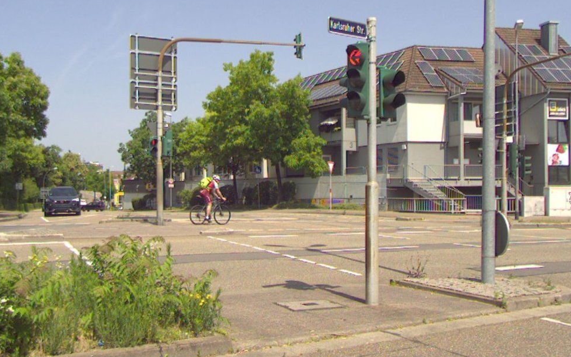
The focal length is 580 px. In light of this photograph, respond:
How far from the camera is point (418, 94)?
4084 cm

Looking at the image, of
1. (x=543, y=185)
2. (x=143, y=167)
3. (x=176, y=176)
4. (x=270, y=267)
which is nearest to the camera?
(x=270, y=267)

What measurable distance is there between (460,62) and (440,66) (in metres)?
2.74

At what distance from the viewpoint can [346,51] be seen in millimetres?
7217

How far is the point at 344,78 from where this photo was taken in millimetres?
7389

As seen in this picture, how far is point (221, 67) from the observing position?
48199mm

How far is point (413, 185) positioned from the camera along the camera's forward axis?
124 feet

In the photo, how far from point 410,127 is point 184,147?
22354mm

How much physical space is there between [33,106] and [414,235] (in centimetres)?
5076

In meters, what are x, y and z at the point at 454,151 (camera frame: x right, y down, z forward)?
(11.44, -1.78, 41.73)

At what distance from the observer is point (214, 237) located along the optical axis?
14.8 meters

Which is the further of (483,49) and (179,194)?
(179,194)

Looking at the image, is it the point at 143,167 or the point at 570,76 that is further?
the point at 143,167

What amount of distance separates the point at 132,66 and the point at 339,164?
2660 centimetres

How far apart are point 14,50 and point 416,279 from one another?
5593 cm

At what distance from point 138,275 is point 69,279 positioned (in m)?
0.88

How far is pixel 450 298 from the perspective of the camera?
787cm

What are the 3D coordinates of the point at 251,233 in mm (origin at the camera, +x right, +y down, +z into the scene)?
(-1012, 1507, 16604)

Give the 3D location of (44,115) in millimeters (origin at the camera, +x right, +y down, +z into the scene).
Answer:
(-26181, -6599, 60234)

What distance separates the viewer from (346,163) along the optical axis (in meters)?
45.5

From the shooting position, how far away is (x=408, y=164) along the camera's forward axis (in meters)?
40.8

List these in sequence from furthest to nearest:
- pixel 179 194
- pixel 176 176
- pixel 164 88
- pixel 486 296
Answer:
1. pixel 176 176
2. pixel 179 194
3. pixel 164 88
4. pixel 486 296

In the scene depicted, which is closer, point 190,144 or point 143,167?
point 190,144
